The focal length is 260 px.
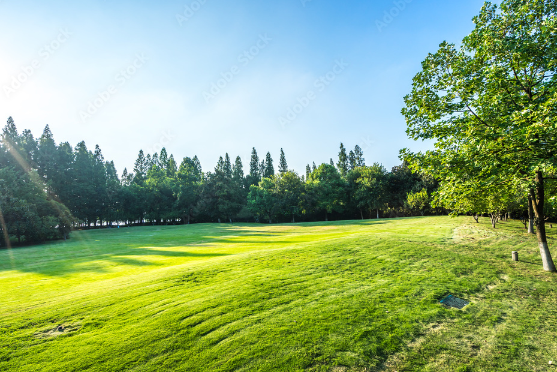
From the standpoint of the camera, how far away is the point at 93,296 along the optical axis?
27.5 feet

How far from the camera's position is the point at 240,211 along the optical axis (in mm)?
77676

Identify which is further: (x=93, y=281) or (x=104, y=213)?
(x=104, y=213)

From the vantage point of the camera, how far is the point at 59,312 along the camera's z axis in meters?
7.00

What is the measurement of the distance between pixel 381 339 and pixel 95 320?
23.8ft

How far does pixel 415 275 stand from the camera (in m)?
11.2

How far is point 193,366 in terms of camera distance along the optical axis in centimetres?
482

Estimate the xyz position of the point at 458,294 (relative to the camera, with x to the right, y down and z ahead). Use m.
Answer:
(6.55, 3.98, 9.47)

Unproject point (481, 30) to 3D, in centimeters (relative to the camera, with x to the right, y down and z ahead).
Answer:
(996, -765, 1297)

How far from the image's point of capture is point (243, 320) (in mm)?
6597

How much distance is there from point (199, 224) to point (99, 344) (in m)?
66.0

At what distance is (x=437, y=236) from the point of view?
22.2 meters

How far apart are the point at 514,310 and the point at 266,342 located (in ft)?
27.7

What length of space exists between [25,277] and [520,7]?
28171mm

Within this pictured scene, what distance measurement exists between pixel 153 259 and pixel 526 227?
46531mm

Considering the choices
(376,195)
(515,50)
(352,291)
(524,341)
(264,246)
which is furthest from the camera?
(376,195)

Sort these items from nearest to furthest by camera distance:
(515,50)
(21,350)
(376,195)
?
1. (21,350)
2. (515,50)
3. (376,195)

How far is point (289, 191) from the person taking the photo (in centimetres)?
7079

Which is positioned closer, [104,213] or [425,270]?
[425,270]

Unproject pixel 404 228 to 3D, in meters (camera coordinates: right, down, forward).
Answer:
(15.31, 5.19, 31.56)

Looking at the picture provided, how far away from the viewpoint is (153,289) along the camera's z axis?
901 cm

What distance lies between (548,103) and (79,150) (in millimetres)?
89165

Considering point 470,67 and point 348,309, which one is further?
point 470,67
